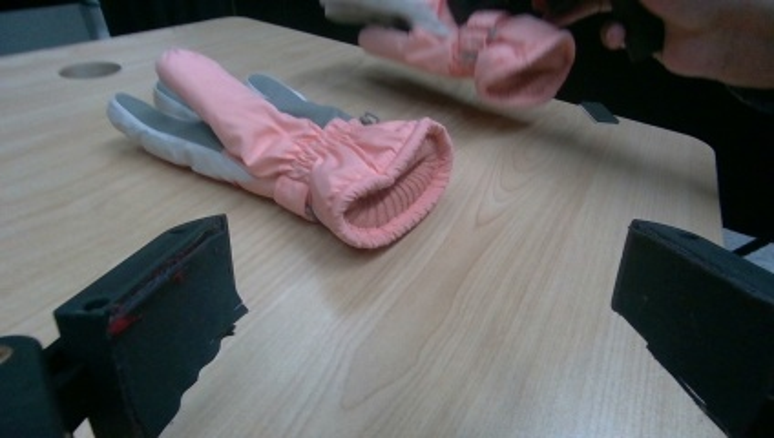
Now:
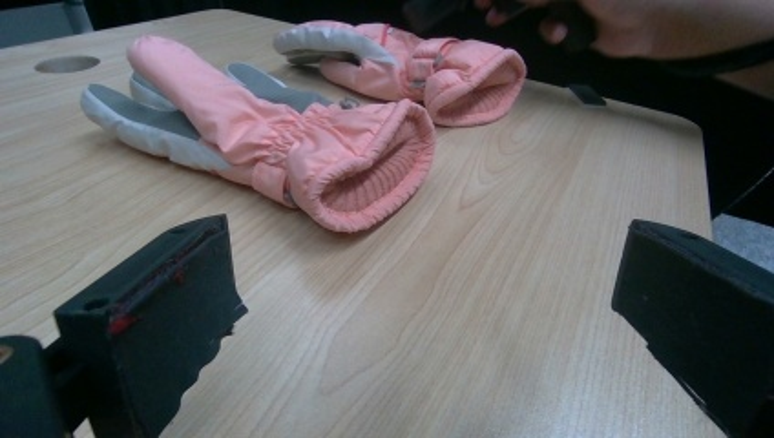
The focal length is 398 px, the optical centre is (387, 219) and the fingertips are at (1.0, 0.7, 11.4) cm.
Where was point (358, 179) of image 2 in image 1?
[379, 196]
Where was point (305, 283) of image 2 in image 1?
[326, 298]
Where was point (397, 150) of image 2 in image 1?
[416, 167]
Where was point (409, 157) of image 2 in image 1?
[427, 174]
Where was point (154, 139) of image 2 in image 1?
[178, 149]
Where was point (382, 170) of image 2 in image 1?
[401, 187]
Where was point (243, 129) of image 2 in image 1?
[267, 143]
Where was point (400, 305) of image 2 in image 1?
[419, 322]
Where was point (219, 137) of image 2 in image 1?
[243, 150]
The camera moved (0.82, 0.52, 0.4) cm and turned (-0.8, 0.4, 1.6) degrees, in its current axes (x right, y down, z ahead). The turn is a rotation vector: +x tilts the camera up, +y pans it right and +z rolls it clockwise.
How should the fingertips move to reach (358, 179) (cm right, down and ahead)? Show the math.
Match in image 1: (379, 196)
Lens distortion: small
Without the rotation = (379, 196) rotated by (0.8, -0.4, -1.6) degrees = (375, 191)
Disparity in x = 375 - 358 = 17 px
Pixels from centre = 375 - 387 = -12 px
Depth = (focal length * move right - pixels from centre * move ahead) / disparity = (398 * 0.82 - (-12) * 0.4) / 17 = (326.36 - (-4.8)) / 17 = 331.16 / 17 = 19.5 cm
Right of the camera = (x - centre x) * depth / focal length = (358 - 387) * 19.5 / 398 = -1.4 cm
Down from the camera = (y - centre y) * depth / focal length = (179 - 219) * 19.5 / 398 = -2.0 cm
Offset = (right, down, depth) - fingertips = (-1.4, -2.0, 19.5) - (1.0, 0.7, 11.4) = (-2.4, -2.7, 8.1) cm
Between the fingers? no
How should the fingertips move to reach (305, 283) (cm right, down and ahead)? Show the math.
Match in image 1: (326, 298)
Lens distortion: small
Without the rotation = (326, 298) rotated by (0.8, -0.4, -1.6) degrees = (325, 294)
Disparity in x = 325 - 305 = 20 px
Pixels from centre = 325 - 387 = -62 px
Depth = (focal length * move right - pixels from centre * move ahead) / disparity = (398 * 0.82 - (-62) * 0.4) / 20 = (326.36 - (-24.8)) / 20 = 351.16 / 20 = 17.6 cm
Right of the camera = (x - centre x) * depth / focal length = (305 - 387) * 17.6 / 398 = -3.6 cm
Down from the camera = (y - centre y) * depth / focal length = (283 - 219) * 17.6 / 398 = 2.8 cm
Offset = (right, down, depth) - fingertips = (-3.6, 2.8, 17.6) - (1.0, 0.7, 11.4) = (-4.6, 2.1, 6.2) cm
Between the fingers? no
